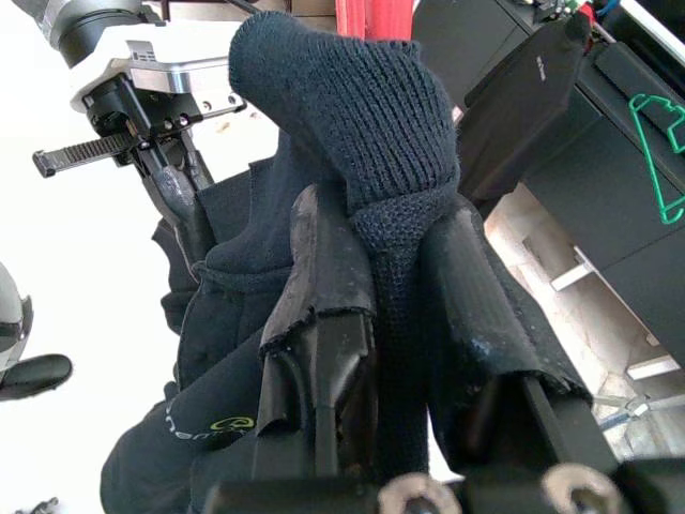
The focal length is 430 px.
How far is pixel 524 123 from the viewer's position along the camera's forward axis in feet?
2.878

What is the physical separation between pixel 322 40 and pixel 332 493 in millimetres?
67

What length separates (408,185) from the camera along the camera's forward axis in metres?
0.070

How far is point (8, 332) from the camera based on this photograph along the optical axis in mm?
484

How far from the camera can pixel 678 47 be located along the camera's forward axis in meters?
0.741

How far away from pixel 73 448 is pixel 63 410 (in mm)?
71

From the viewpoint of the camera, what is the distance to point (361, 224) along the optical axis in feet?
0.229

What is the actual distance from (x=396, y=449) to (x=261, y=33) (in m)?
0.079

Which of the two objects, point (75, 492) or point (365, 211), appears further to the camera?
point (75, 492)

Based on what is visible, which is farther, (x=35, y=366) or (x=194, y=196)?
(x=35, y=366)

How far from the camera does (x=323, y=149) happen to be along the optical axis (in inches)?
2.98

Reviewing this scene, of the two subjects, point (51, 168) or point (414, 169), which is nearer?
point (414, 169)

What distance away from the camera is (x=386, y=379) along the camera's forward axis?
72mm

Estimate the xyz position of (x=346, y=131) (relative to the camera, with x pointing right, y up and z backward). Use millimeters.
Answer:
(1, 19, -70)

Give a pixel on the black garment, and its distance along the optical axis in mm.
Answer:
[353, 140], 70 mm

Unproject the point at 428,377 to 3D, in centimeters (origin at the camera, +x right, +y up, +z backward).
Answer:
(1.4, -2.1, -7.0)

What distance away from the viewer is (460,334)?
58 mm

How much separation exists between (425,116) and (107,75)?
0.183 meters
